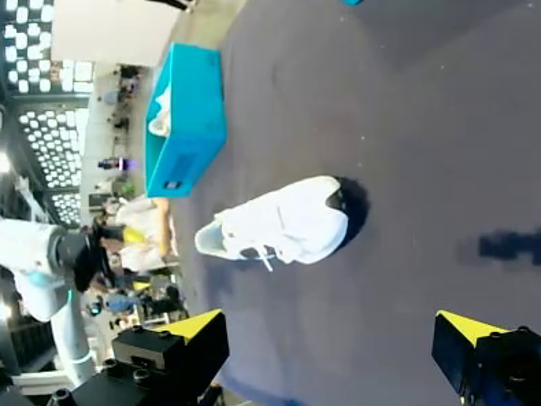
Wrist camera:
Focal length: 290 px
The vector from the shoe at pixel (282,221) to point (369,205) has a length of 108 millimeters.
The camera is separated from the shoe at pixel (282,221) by 356 millimeters.
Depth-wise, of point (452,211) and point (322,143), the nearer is point (452,211).
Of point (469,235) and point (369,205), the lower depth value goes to point (469,235).
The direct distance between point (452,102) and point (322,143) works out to 194 millimeters.
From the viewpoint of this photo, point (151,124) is 882 millimeters away.
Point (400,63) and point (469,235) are 208 millimeters apart.
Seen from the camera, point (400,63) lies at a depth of 282 millimeters.
